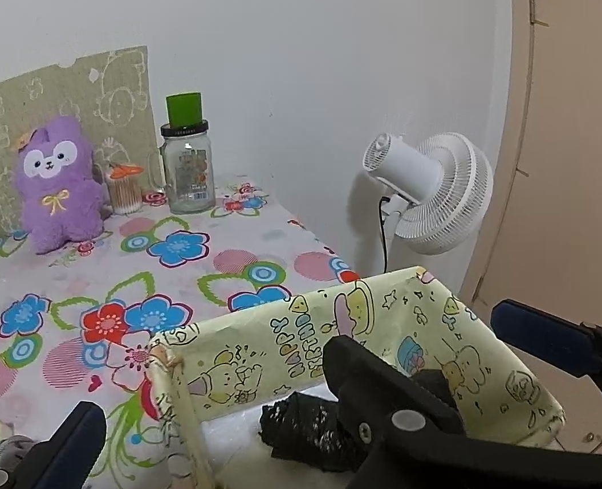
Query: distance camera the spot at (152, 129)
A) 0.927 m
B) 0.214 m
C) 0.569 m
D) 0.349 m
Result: C)
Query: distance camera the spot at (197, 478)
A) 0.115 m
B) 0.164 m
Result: A)
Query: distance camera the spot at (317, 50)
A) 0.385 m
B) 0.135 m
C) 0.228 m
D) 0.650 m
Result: D)
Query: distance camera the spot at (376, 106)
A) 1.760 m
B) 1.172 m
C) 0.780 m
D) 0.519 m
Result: C)
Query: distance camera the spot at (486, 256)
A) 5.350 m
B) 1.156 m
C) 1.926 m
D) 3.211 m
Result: B)
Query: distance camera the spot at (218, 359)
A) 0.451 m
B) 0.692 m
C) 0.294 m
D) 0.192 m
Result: D)
